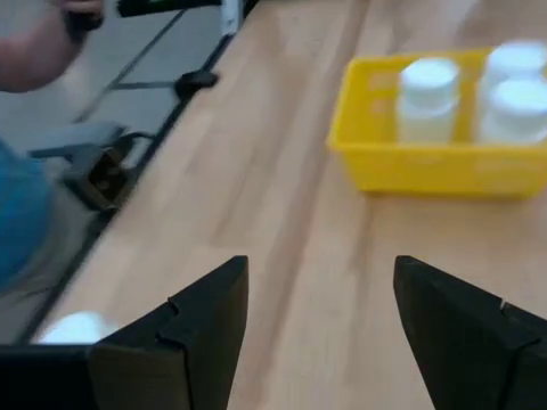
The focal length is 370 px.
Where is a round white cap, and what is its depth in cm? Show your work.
Location: (427, 79)
Opposite edges: (400, 83), (457, 83)
Size in pixels = 457 − 400 = 57 px
Actual size ≈ 3.7 cm
Distance = focal length × actual size / size in pixels = 370 × 3.7 / 57 = 24.0 cm
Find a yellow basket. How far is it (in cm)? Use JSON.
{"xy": [460, 166], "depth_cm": 24.2}
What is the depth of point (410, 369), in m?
0.207
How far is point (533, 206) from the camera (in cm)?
25.3
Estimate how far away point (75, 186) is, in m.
0.312
